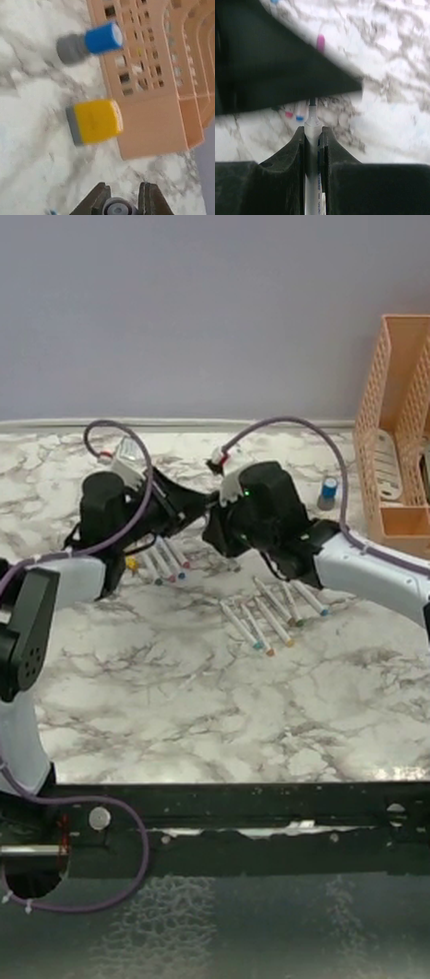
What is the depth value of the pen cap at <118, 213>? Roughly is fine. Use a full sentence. The distance between the lens and the pen cap at <118, 213> is 11 cm.
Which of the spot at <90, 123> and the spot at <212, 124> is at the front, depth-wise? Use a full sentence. Between the spot at <90, 123> and the spot at <212, 124>, the one closer to the camera is the spot at <90, 123>.
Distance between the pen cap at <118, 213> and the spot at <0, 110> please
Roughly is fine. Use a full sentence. In the real scene, the pen cap at <118, 213> and the spot at <0, 110> are separated by 21 cm, point to point.
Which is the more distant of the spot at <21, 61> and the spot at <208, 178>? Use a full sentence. Seen from the camera, of the spot at <21, 61> and the spot at <208, 178> the further one is the spot at <208, 178>.
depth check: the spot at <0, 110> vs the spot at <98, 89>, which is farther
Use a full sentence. As for the spot at <0, 110> and the spot at <98, 89>, the farther away is the spot at <98, 89>.
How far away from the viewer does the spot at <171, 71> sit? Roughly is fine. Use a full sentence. By my estimate, the spot at <171, 71> is 42 cm from the camera.
